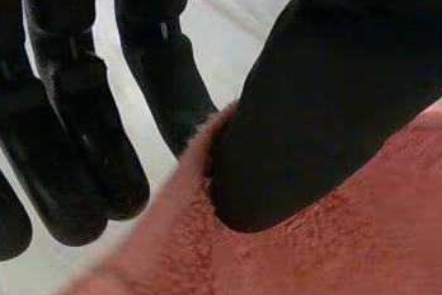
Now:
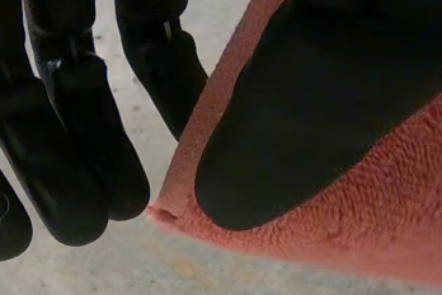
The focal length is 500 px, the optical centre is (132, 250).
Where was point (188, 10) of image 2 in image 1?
hidden
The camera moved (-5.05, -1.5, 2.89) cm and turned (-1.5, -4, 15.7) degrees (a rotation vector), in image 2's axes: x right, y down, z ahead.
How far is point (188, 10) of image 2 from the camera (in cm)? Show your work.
Same point in image 1: hidden, so can't triangulate
Estimated depth ≈ 62.1 cm
